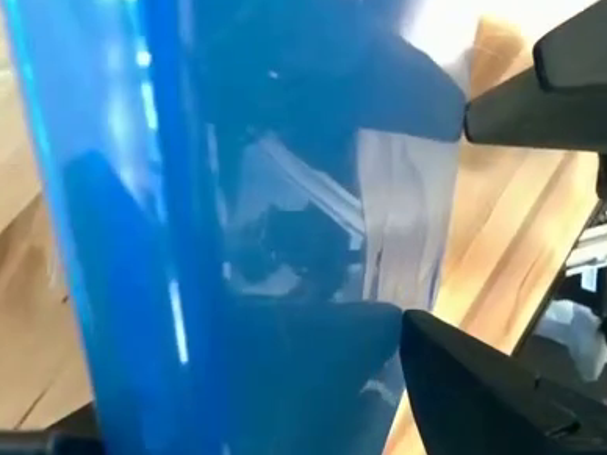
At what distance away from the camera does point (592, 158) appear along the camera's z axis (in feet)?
0.934

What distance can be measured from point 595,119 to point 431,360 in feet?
0.319

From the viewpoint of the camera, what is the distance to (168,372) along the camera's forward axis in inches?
1.99

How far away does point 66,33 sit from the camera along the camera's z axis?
4.1 centimetres

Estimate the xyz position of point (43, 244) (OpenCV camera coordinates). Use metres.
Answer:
(-0.039, 0.003, 0.075)

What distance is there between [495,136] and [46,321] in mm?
126

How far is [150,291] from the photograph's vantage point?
0.048 metres

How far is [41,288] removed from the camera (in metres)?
0.077

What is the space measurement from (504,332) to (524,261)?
0.130 feet

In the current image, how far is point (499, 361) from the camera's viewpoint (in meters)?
0.080

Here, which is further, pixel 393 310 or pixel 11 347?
pixel 393 310

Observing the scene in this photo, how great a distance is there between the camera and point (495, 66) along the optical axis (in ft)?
0.522

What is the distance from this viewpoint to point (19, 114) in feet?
0.221

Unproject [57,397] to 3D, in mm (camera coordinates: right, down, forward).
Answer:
(-42, 29, 84)

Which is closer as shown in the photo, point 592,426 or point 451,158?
point 592,426

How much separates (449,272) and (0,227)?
6.13 inches

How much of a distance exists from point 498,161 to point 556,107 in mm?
49

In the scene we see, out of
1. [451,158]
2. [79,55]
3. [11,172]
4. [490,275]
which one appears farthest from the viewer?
[490,275]

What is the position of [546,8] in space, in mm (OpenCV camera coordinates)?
(82, -74, 175)

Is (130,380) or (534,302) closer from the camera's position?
(130,380)

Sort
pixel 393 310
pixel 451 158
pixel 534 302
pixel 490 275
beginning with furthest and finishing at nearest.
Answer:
pixel 534 302 → pixel 490 275 → pixel 451 158 → pixel 393 310

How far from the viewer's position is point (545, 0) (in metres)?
0.173
